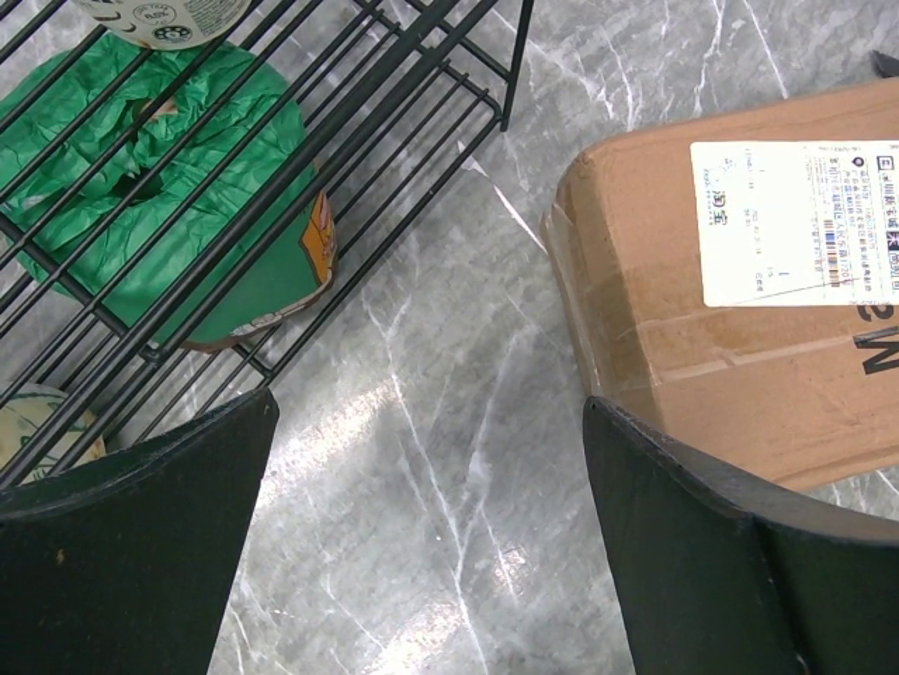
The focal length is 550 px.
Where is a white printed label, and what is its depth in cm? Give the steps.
Location: (797, 217)
Edges: (795, 143), (796, 306)
Size in pixels = sqrt((796 - 795)**2 + (306 - 143)**2) = 163 px
Actual size ~ 7.5 cm
Distance from the camera = focal length * actual size / size in pixels = 550 * 7.5 / 163 = 25.3 cm
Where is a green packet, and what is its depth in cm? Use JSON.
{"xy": [295, 270], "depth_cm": 26.1}
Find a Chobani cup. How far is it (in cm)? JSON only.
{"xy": [173, 24], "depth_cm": 18.3}
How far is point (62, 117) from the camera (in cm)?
20.8
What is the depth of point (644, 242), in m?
0.238
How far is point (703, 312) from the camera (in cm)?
23.4
